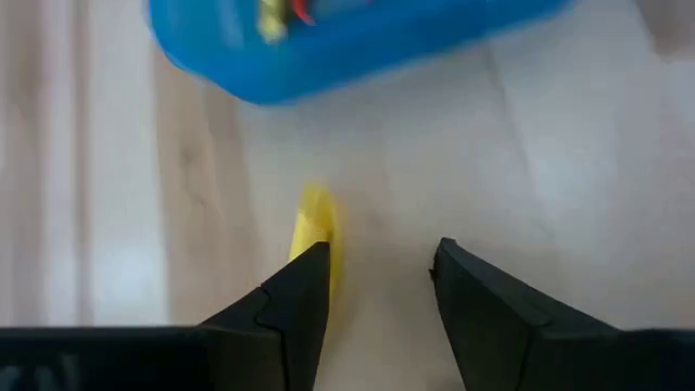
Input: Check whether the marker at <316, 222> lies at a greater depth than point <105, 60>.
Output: no
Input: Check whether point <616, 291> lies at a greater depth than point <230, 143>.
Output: no
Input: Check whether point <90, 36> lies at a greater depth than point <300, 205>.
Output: yes
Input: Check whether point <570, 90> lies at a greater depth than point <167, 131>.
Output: no
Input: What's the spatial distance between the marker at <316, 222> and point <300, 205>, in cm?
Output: ~1.0 cm
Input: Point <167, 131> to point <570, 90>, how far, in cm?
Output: ~13.9 cm
